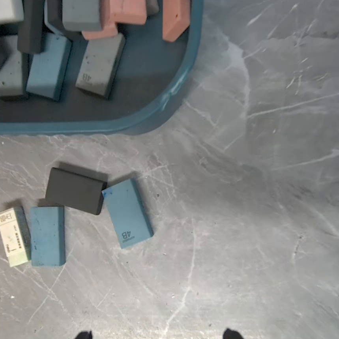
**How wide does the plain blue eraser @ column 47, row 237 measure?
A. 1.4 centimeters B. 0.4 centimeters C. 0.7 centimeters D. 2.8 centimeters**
D. 2.8 centimeters

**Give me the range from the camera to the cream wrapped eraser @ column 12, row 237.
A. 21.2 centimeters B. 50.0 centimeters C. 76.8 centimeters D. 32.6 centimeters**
A. 21.2 centimeters

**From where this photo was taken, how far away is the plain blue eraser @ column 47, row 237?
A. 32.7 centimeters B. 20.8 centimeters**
B. 20.8 centimeters

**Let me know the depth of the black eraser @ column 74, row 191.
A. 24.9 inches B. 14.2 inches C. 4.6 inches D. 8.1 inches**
D. 8.1 inches

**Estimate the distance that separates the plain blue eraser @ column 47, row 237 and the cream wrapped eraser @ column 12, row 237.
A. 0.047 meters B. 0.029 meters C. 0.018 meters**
B. 0.029 meters

